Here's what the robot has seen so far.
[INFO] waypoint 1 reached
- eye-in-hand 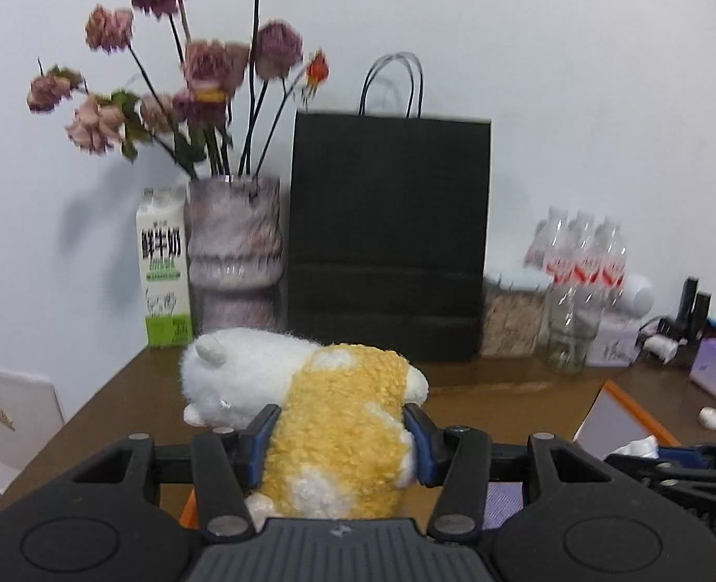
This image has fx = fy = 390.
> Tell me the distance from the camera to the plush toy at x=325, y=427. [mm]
113
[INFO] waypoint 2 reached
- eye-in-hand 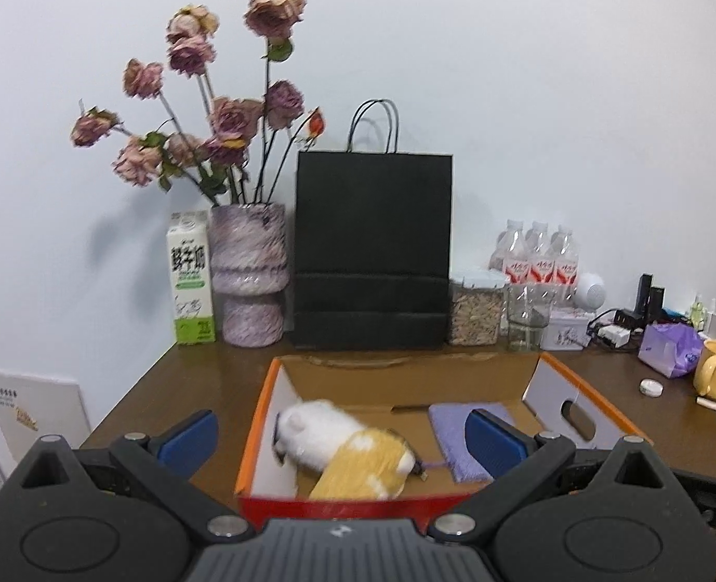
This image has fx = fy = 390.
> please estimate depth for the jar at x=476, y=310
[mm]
658
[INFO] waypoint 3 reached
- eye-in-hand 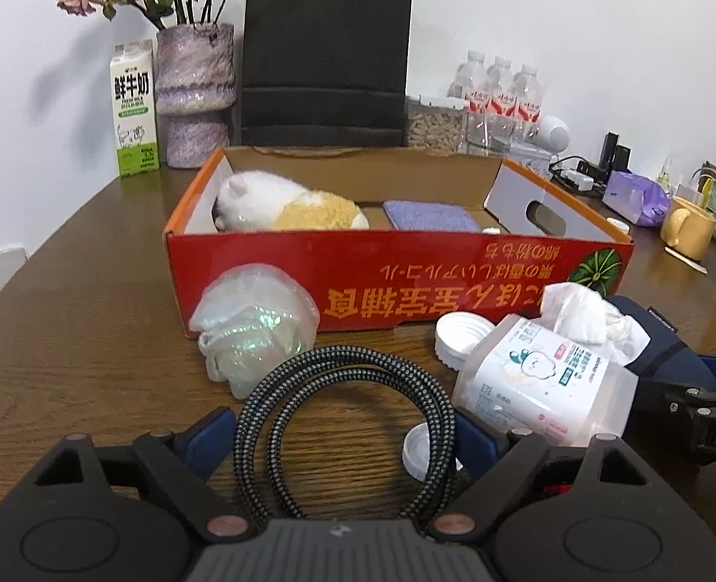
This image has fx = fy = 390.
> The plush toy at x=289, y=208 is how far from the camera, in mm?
265
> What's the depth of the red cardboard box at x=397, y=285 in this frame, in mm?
226
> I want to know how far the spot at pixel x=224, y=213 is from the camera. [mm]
281
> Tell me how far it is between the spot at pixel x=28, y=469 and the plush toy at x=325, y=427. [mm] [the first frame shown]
339
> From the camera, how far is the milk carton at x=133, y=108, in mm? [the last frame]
508
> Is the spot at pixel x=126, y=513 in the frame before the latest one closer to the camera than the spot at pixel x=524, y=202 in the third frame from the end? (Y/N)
Y.
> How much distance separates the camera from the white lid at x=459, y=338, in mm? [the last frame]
222
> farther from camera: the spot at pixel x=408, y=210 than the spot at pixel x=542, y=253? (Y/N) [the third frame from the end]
N.
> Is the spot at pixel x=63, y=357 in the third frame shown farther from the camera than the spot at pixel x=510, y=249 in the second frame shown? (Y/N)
N.
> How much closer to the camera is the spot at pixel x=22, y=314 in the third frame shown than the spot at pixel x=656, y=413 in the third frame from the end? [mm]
138
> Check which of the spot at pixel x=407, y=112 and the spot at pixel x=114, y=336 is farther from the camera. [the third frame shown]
spot at pixel x=407, y=112
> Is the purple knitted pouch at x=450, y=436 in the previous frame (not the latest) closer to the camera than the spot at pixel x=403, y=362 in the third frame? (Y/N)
N.
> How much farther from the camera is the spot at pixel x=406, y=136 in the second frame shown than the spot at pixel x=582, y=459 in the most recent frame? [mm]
613
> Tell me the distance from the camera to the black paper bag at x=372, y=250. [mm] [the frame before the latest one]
626
